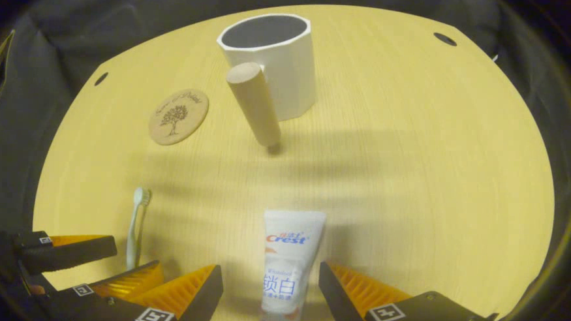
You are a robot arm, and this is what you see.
What's the depth to point (446, 137)? Round it. Answer in a sentence.

Point (446, 137) sits about 7 inches away.

Report the depth value at point (355, 282). Round it. Tell me briefly.

4 inches from the camera.

Estimate how far from the lens point (340, 263) is. Round it. Answer in a sentence.

It's roughly 6 inches from the lens.

Where along the depth axis is point (375, 68), counting from the camera? Round it. Tell me briefly.

About 9 inches.

Tell me the distance between the camera and point (404, 104). Round it. Tell me briefly.

Somewhere near 8 inches.

Find the depth of point (263, 173). Round it. Tell me briefly.

7 inches or so.

How far are point (404, 104) and point (106, 143) from each other? Round it. Tell me briefly.

About 16 inches apart.

